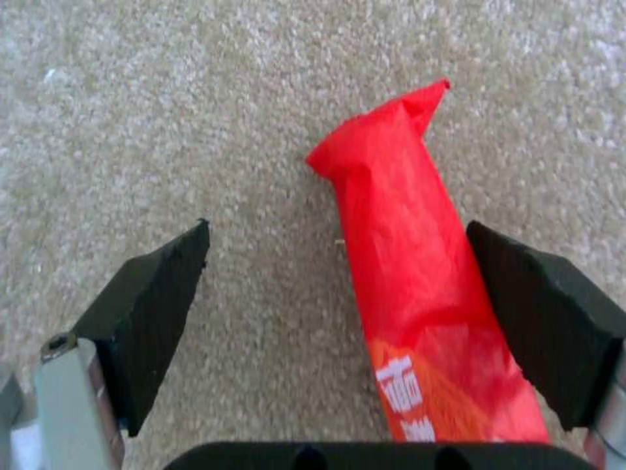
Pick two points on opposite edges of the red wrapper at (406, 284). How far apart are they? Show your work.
Physical size ≈ 4.0 cm
Opposite edges: (357, 299), (477, 265)
Size in pixels = √((477 − 357)² + (299 − 265)²) = 125 px
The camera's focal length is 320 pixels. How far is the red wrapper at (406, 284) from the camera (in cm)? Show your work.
Distance = focal length × physical size ÷ size in pixels = 320 × 4.0 ÷ 125 = 10.2 cm
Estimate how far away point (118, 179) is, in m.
0.138
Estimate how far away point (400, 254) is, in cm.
10.0
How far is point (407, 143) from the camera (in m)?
0.106
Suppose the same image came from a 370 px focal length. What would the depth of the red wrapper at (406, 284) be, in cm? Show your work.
Distance = focal length × physical size ÷ size in pixels = 370 × 4.0 ÷ 125 = 11.8 cm
